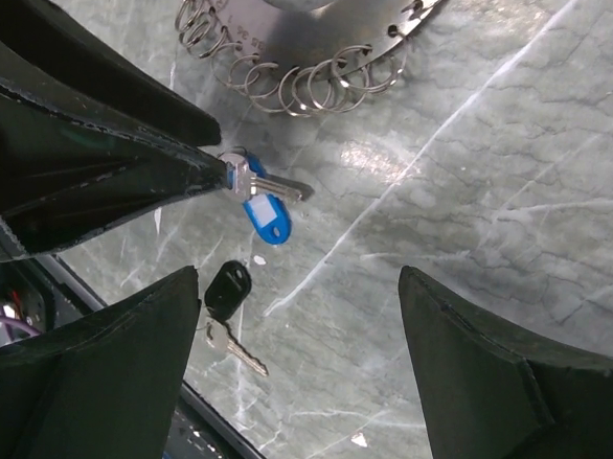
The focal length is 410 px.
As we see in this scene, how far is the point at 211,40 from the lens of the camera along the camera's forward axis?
200 mm

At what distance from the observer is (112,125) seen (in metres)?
0.135

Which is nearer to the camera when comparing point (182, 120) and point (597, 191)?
point (597, 191)

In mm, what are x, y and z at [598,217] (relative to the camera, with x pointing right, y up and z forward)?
(91, 4, 125)

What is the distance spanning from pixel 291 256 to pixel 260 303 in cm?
4.0

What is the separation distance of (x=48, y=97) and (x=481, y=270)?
0.153 metres

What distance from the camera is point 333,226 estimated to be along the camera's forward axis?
0.187 m

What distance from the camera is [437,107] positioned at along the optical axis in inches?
5.72

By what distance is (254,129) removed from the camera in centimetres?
19.9

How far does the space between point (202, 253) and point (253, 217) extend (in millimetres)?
56

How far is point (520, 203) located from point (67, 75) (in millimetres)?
166

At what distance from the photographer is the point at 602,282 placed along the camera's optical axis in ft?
0.425

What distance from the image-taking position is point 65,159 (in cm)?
14.0

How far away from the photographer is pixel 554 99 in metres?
0.124

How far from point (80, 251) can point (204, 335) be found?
0.156 metres

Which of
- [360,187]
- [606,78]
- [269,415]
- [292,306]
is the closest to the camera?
[606,78]

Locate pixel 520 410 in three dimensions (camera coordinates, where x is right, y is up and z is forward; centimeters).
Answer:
(3.3, -2.8, 6.2)

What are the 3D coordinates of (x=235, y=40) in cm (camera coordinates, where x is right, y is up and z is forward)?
(-3.3, 8.8, 19.1)

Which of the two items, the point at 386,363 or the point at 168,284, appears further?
the point at 386,363

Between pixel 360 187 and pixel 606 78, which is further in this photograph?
pixel 360 187

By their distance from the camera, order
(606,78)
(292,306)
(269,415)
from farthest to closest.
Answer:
(269,415) > (292,306) > (606,78)

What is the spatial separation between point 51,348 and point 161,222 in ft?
0.647

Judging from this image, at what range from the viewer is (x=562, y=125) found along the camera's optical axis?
0.125 meters
